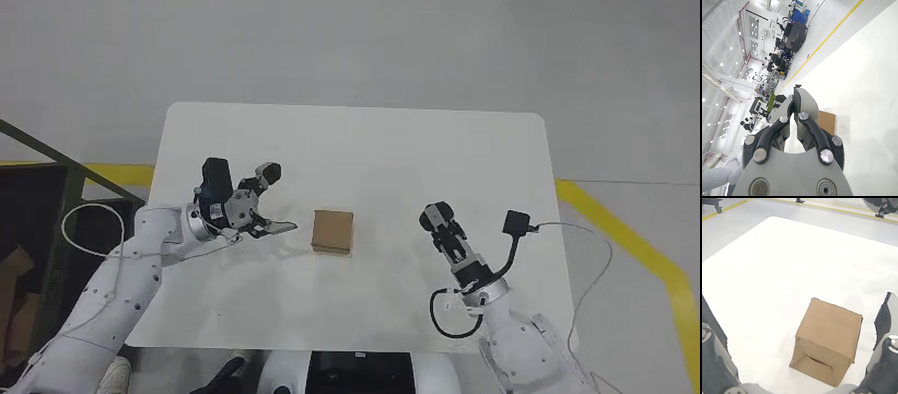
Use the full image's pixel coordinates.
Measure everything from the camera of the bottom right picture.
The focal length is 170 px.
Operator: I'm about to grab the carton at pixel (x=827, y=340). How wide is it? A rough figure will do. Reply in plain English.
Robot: Something like 8 centimeters.
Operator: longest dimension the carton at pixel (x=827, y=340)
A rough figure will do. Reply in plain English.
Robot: Probably 11 centimeters.
